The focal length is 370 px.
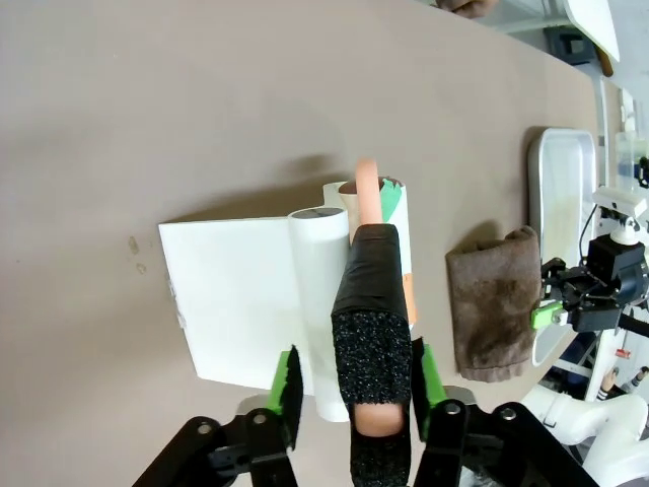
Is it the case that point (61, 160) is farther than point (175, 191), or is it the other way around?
point (175, 191)

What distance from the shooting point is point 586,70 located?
230.7 centimetres

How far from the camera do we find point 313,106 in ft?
0.792

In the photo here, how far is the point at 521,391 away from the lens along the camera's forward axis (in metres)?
0.554

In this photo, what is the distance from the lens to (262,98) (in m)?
0.220

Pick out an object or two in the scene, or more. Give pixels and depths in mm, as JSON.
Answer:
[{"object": "peeled white sheet", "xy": [234, 295], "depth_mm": 191}, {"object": "lint roller", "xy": [370, 295], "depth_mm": 101}]

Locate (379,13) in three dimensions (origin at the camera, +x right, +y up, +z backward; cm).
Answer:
(4.6, 19.5, -26.0)

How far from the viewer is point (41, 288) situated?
16.2cm

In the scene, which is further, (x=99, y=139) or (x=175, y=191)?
(x=175, y=191)

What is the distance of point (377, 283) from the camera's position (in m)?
0.109

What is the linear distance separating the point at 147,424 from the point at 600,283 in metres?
0.471

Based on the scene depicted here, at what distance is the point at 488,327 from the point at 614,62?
3.376 meters

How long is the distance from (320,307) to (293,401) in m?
0.049

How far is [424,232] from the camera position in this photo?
0.326m

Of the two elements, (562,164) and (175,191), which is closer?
(175,191)

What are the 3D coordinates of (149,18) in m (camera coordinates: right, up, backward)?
(-0.102, 0.135, -0.169)

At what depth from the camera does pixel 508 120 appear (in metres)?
0.388

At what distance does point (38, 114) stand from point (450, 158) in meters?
0.333
